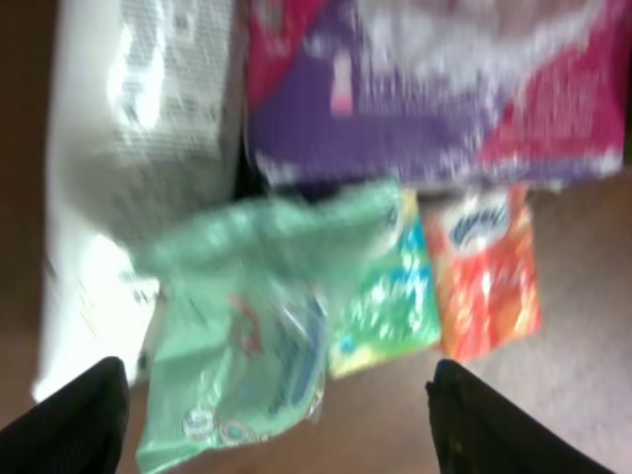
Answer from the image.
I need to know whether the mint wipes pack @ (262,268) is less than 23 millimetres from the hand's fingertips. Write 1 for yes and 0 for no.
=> 0
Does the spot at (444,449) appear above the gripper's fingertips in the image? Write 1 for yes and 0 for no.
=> 0
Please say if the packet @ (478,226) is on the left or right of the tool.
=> Right
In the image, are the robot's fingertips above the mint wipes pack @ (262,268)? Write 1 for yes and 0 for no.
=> 0
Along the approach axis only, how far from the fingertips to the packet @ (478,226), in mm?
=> About 110 millimetres
